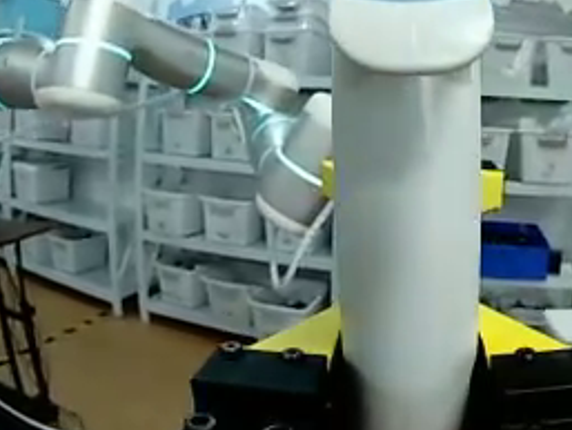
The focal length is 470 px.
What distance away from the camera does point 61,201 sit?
3123mm

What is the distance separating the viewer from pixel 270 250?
7.568 feet

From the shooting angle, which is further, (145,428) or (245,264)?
(245,264)

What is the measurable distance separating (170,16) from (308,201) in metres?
2.81

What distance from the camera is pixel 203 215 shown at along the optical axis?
8.350 feet

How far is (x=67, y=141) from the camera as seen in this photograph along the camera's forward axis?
2797 millimetres

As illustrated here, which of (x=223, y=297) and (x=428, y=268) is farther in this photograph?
(x=223, y=297)

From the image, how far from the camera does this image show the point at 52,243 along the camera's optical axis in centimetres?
295.2

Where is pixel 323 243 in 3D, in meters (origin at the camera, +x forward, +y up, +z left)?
(2.319, -0.142, -0.183)

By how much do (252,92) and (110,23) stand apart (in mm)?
317

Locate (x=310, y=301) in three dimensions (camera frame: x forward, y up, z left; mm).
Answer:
(2309, -429, -108)

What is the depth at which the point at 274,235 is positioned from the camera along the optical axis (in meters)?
2.31

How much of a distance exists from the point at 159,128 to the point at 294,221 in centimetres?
222.4

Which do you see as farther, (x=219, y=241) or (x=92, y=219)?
(x=92, y=219)

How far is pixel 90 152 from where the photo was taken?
2.57m

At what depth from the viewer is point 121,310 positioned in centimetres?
271.2

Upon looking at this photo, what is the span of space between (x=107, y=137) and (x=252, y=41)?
1.04m
